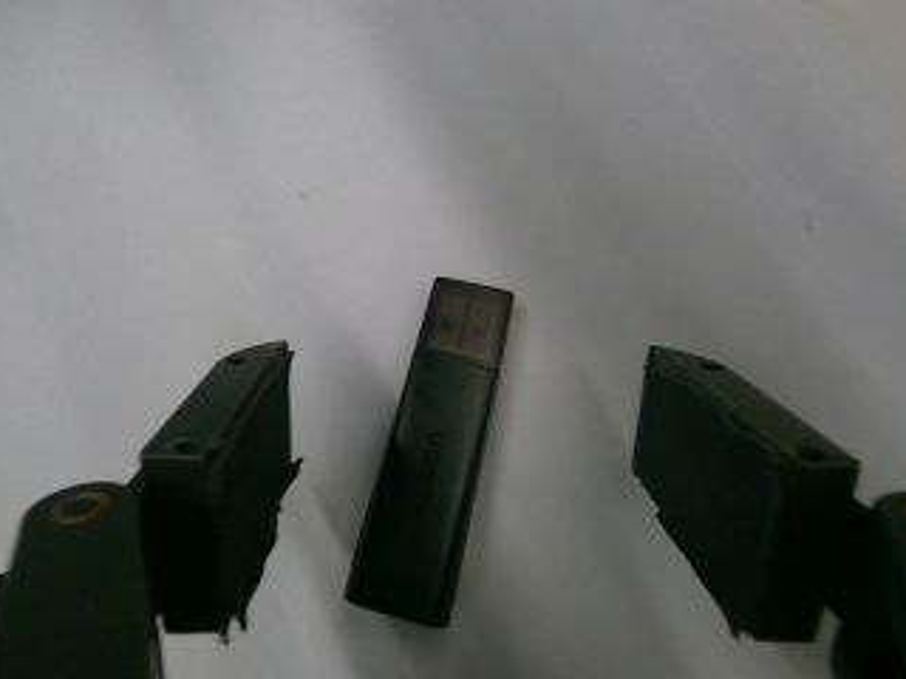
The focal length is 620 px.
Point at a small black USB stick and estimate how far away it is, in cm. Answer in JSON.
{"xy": [403, 581], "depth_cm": 10.2}
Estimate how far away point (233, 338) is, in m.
0.13
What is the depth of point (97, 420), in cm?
12.4
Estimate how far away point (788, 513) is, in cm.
6.3
